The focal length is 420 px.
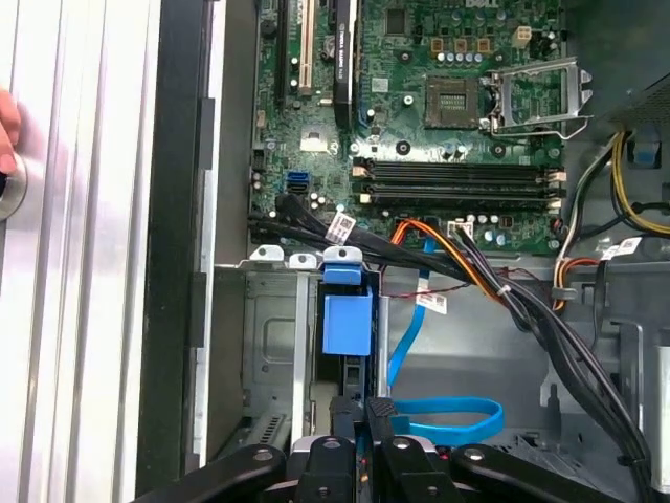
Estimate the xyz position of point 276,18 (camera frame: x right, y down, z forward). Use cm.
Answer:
(-4.5, -19.4, 33.7)

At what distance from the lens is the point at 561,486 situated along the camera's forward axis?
0.314 feet

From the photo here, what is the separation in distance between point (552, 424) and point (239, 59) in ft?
1.199

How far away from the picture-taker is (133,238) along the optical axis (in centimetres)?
35.4

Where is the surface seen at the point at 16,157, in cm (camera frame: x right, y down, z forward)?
(-27.4, -8.5, 35.6)

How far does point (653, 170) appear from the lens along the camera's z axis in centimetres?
33.0

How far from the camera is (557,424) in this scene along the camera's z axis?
0.329m

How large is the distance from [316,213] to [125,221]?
16.8 centimetres

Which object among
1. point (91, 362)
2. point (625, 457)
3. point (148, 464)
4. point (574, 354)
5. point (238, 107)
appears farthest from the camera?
point (91, 362)

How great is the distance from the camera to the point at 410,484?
0.092m

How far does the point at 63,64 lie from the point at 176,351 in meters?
0.335

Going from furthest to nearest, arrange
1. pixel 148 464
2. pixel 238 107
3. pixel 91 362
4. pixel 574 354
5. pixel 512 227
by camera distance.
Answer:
pixel 91 362 > pixel 512 227 > pixel 238 107 > pixel 574 354 > pixel 148 464

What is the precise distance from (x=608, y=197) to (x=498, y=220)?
0.317ft

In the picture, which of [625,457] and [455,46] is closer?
[625,457]

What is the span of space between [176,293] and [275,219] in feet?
0.515

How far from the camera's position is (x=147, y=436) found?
16.9cm

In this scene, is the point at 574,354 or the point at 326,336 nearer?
the point at 326,336

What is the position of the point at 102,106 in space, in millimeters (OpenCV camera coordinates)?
(-202, -132, 361)

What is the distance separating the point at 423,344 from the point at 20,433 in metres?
0.347

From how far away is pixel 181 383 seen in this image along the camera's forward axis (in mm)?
170

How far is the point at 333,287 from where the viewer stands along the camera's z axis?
18.8 cm

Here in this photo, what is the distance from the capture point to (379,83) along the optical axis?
1.093 ft

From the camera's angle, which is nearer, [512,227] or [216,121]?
[216,121]
